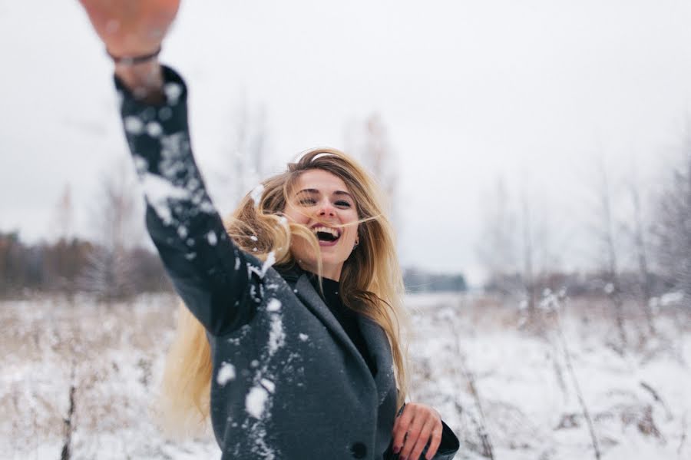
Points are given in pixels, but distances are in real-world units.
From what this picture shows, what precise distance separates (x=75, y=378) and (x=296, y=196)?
10.2ft

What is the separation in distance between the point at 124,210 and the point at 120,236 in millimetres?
1195

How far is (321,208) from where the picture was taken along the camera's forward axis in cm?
147

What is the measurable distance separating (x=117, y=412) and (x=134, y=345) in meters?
2.36

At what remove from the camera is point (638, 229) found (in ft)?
41.1

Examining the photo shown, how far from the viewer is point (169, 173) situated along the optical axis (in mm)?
686

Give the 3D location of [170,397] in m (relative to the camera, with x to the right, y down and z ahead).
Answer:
(-0.54, 0.51, 1.32)

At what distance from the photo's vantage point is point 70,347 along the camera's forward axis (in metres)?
3.13

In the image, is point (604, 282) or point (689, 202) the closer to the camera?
point (689, 202)

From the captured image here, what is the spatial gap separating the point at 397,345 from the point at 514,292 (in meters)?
17.4

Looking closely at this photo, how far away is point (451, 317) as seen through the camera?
11.8 ft

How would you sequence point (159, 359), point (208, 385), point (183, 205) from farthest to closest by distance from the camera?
point (159, 359)
point (208, 385)
point (183, 205)

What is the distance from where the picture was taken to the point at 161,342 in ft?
18.9

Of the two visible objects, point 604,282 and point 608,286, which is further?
point 604,282

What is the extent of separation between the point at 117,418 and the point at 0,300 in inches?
293

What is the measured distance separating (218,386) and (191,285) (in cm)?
30

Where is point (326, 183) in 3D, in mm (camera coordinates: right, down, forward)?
(-69, -172, 1582)

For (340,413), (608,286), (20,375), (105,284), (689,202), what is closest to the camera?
(340,413)

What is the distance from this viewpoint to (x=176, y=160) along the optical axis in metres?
0.69

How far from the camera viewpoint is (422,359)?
201 inches

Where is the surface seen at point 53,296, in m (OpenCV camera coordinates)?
(-6.57, 1.48, 9.68)

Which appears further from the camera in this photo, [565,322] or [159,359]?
[565,322]

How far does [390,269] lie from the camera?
1805mm
